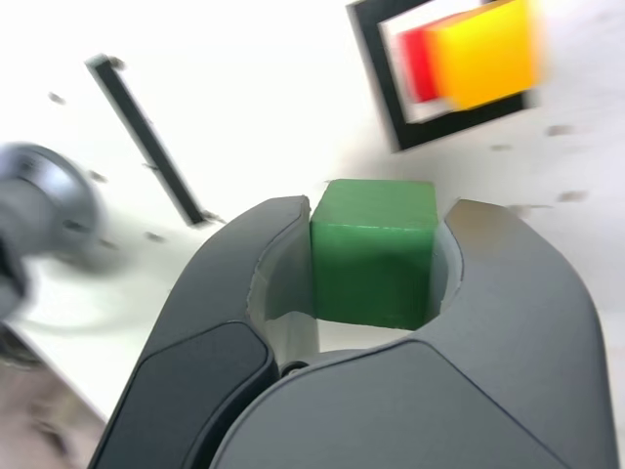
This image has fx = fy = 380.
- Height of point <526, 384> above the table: 246 mm
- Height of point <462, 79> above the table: 82 mm
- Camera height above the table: 286 mm
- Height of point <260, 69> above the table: 0 mm
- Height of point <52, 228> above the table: 31 mm
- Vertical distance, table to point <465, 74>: 82 mm
